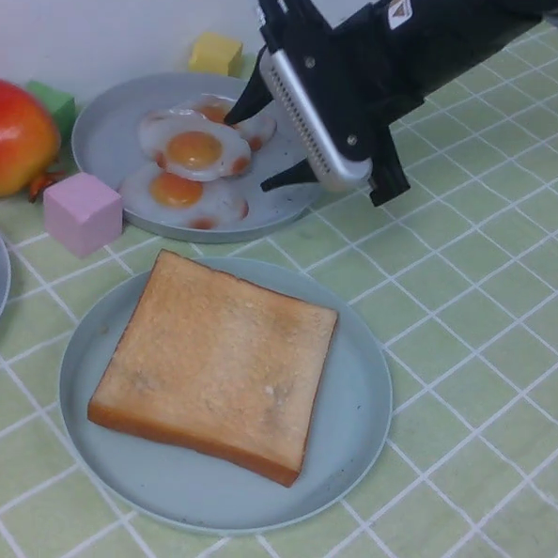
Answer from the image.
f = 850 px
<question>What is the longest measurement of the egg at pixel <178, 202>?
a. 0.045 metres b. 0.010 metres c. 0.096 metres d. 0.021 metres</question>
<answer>c</answer>
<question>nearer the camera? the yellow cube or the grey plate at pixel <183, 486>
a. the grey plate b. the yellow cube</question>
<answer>a</answer>
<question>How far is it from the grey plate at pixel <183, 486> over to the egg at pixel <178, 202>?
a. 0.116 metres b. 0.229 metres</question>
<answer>b</answer>
